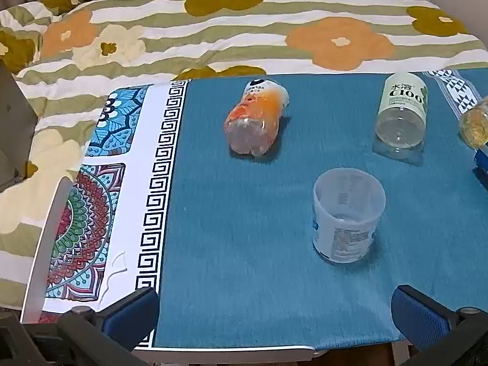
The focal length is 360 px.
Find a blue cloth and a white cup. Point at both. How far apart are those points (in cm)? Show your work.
Blue cloth: at (246, 278), depth ≈ 34.4 cm
White cup: at (350, 200), depth ≈ 32.1 cm
Gap in the image plane ≈ 12.2 cm
Depth gap = 34.4 − 32.1 = 2.3 cm
Distance = √(gap in the image plane² + depth gap²) = √(12.2² + 2.3²) = 12.4 cm
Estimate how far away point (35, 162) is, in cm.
68.0
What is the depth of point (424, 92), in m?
0.428
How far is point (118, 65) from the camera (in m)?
0.898
